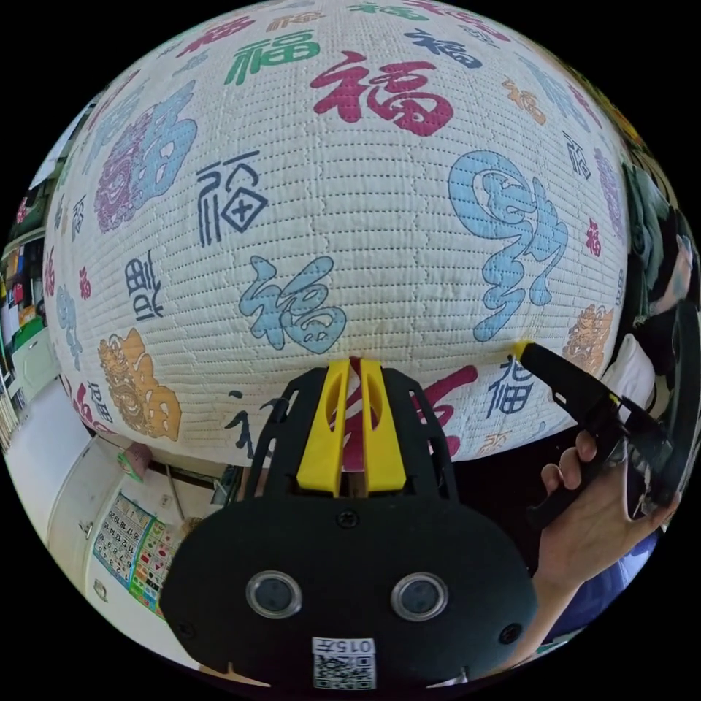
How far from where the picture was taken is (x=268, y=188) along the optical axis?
108mm

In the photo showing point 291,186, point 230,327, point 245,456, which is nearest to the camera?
point 291,186

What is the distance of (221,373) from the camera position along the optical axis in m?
0.179

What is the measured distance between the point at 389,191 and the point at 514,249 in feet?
0.394

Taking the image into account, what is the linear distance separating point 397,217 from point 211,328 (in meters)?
0.178

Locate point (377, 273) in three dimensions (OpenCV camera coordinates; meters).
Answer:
(0.018, -0.063, 0.143)

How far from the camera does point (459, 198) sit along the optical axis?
116mm

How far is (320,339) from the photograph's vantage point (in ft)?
0.548

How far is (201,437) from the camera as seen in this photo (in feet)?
0.736

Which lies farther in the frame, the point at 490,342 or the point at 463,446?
the point at 463,446

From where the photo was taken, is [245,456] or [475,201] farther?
[245,456]

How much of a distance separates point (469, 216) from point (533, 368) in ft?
0.513

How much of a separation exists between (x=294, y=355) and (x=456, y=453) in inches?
9.54

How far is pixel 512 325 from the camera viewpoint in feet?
0.549

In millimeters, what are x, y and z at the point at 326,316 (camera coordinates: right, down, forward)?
(-21, -33, 158)

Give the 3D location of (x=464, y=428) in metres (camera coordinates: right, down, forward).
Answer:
(0.134, 0.084, 0.221)

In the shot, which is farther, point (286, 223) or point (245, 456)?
point (245, 456)

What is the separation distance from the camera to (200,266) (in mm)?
130

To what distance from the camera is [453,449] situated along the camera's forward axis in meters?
0.236

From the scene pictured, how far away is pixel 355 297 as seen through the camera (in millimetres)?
152

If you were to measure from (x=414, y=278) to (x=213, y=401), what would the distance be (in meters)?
0.239

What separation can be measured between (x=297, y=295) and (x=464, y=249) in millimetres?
137

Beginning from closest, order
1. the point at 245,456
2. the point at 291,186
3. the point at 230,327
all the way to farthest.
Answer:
the point at 291,186
the point at 230,327
the point at 245,456
